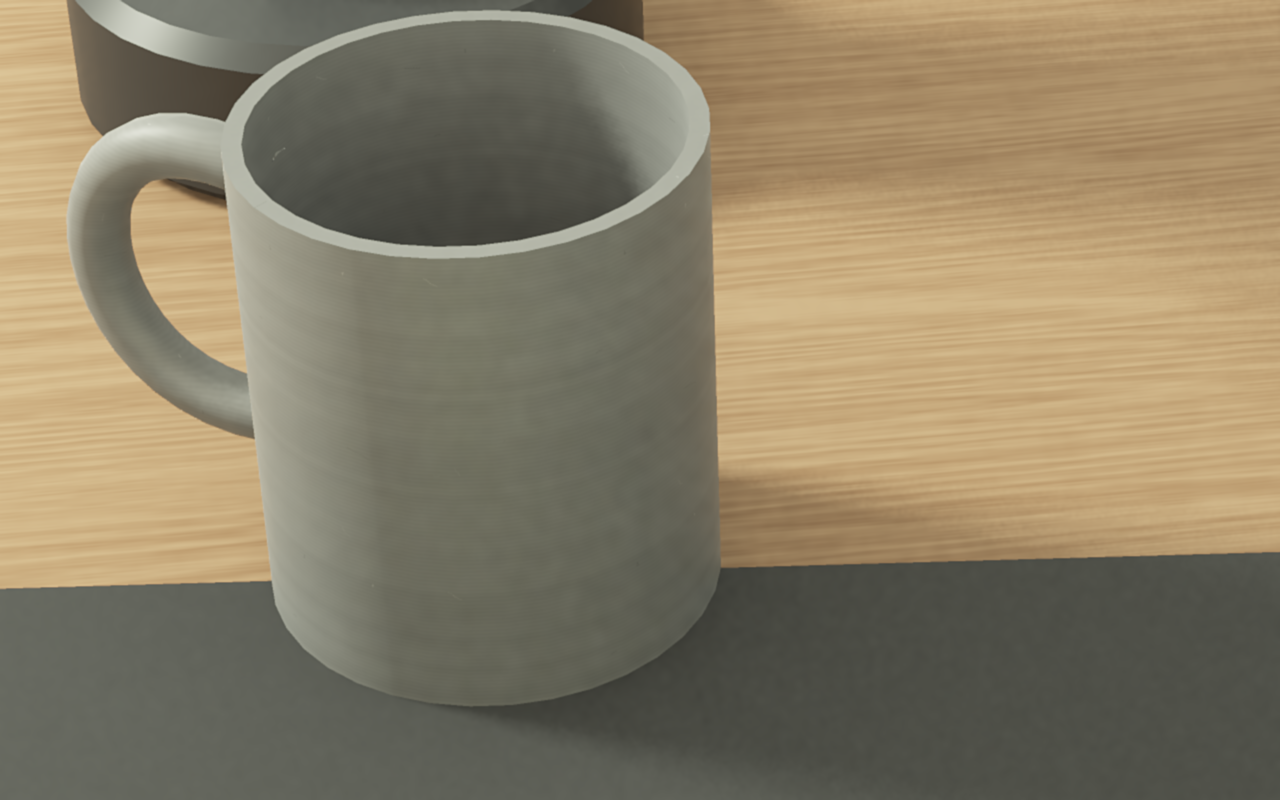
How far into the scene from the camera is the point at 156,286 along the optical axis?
2.033 ft

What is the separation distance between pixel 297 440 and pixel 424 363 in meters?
0.03

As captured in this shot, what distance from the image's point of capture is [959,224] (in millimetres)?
628

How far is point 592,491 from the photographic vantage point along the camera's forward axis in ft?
1.64

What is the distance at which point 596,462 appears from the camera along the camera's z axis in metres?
0.50

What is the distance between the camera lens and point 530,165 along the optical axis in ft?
1.78

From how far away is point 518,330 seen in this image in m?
0.48

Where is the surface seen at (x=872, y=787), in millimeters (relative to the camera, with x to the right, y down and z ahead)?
(34, 56, 499)

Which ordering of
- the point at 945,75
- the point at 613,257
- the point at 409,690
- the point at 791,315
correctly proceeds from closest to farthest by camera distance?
the point at 613,257
the point at 409,690
the point at 791,315
the point at 945,75

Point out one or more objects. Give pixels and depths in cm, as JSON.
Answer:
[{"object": "mug", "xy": [455, 384], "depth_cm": 48.4}]

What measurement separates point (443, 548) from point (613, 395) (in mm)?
34

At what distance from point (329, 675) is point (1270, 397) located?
0.552 ft

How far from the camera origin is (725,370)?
59.2 centimetres

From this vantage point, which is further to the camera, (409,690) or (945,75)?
(945,75)

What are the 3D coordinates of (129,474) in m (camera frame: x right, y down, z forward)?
(-0.085, 0.012, 0.572)

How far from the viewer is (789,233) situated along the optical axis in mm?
627

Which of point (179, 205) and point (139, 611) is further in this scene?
point (179, 205)

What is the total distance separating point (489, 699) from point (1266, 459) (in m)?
0.14
